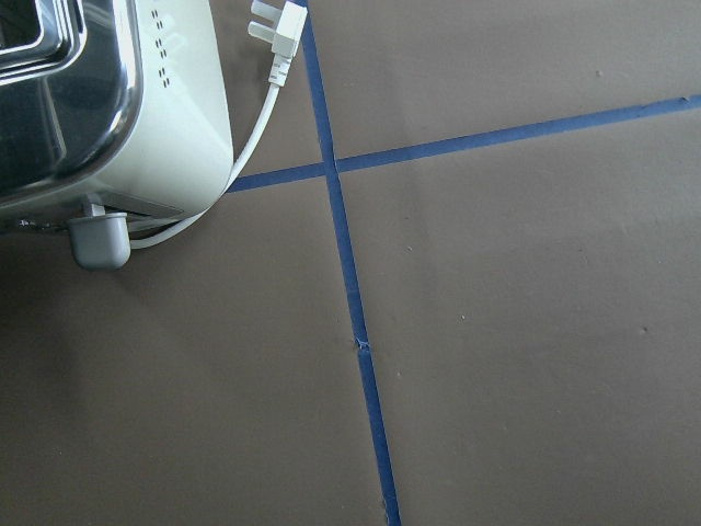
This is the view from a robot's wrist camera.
what depth is the spot at (662, 347) at 37.4cm
So which is further, the spot at (89, 145) or the spot at (405, 418)? the spot at (405, 418)
What depth does the camera see the spot at (8, 65) at? 19.4cm
Could you estimate how far the spot at (506, 149) is from the camera? 37.5cm
how far away is the spot at (285, 489) from the camera in this shot 37.8cm
Estimate the true distance between the spot at (285, 489) and the spot at (8, 65). 31.6cm
please estimate depth for the spot at (624, 354) 37.4cm
